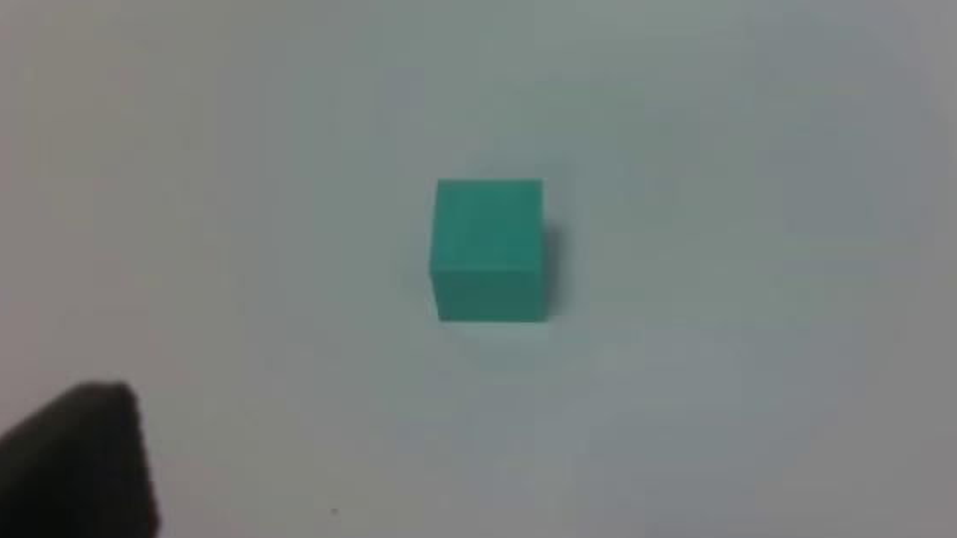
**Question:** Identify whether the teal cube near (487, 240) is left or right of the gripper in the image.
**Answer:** Should be left.

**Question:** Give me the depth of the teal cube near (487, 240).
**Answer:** Looks like 380 mm.

